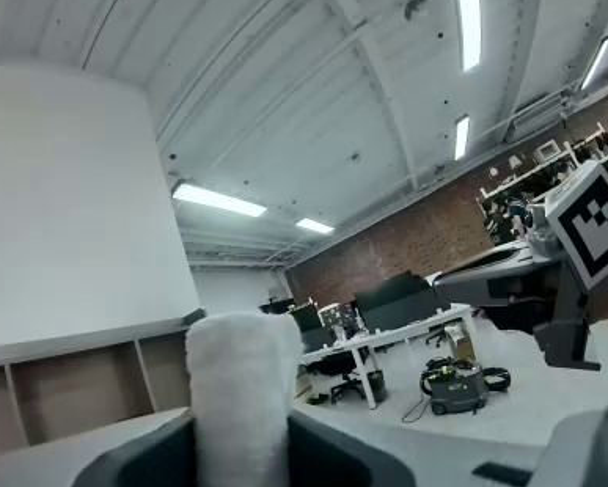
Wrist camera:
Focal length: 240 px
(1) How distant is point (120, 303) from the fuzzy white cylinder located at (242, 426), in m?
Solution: 0.74
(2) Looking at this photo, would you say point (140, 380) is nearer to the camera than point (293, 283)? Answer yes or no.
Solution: Yes
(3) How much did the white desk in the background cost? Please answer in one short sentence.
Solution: I can't tell the desk's price from a photo.
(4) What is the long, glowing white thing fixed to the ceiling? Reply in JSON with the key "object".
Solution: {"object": "ceiling light"}
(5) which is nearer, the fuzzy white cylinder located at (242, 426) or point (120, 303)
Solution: fuzzy white cylinder located at (242, 426)
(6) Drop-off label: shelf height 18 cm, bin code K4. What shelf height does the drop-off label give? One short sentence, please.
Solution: The label gives a shelf height of 18 cm.
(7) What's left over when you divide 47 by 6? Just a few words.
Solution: A remainder of 5
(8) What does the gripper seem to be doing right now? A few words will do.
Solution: Holding a fuzzy white object
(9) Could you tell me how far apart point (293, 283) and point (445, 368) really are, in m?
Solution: 4.67
